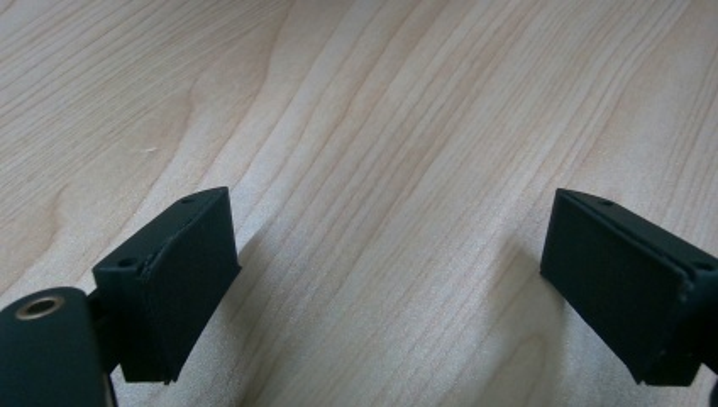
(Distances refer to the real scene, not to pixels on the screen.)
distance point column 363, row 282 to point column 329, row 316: 12 mm
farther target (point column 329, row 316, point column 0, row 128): Point column 0, row 128
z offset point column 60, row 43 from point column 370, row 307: 40 mm
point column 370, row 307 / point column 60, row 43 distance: 149 mm
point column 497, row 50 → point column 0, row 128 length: 171 mm
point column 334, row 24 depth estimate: 140 mm
